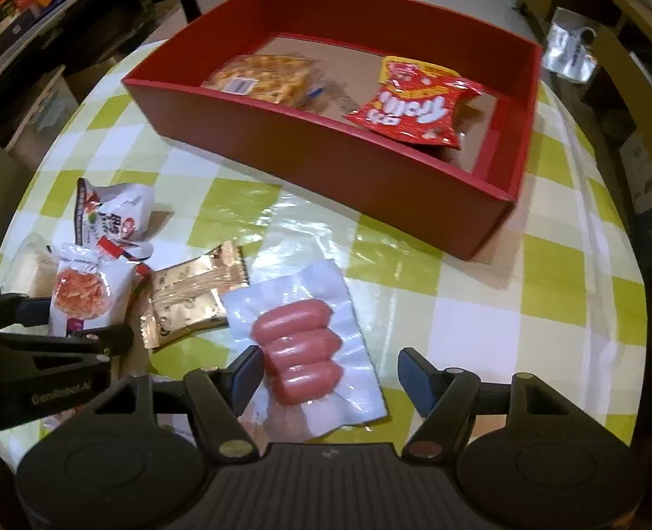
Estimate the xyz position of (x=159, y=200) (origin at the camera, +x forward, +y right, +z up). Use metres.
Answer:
(0.221, -0.128, 0.051)

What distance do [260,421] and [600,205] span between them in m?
0.327

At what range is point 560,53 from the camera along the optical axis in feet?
1.431

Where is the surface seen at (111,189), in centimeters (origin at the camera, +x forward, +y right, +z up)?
(19.7, -15.9, 5.8)

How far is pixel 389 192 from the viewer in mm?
163

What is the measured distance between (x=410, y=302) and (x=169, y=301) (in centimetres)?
14.6

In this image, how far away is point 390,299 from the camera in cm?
17.9

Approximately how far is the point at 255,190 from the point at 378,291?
0.108 m

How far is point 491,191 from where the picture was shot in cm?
12.1

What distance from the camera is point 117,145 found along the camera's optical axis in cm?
25.4

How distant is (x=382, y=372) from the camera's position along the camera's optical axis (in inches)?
6.51

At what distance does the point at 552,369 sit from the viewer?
15.2 centimetres

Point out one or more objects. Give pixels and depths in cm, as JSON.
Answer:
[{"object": "sausage pack", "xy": [303, 346], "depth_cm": 16.2}, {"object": "red box", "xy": [370, 168], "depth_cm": 15.4}]

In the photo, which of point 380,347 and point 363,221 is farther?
point 363,221

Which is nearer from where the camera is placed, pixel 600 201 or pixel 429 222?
pixel 429 222

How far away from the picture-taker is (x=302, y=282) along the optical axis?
0.594 ft

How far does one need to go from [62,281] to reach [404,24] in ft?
1.098
